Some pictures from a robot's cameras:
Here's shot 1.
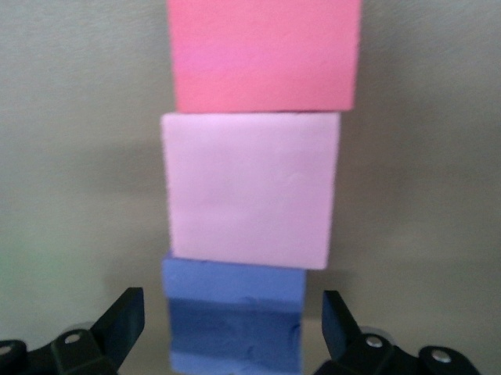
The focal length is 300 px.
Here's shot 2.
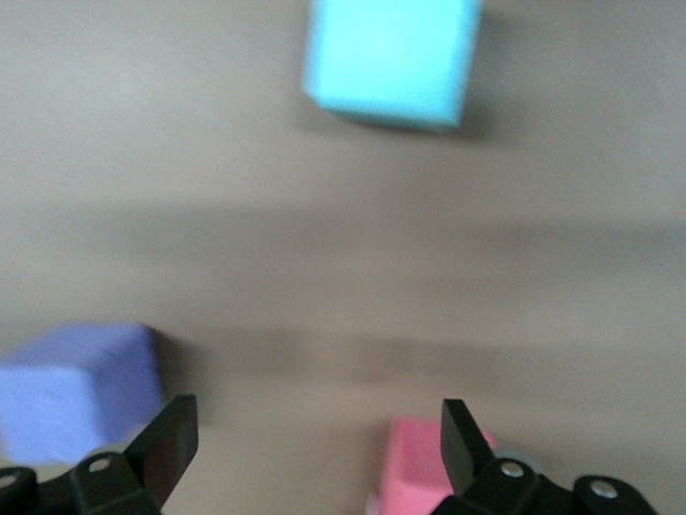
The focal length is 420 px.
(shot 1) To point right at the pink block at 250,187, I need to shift 0.4 inches right and 2.7 inches up.
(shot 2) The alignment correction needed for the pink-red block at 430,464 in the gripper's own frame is 2.2 inches right and 2.1 inches down.
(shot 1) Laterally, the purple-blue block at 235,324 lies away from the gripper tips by 0.1 inches right.
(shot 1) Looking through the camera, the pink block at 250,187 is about 4.3 inches away.
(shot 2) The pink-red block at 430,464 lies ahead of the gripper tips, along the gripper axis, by 2.3 inches.
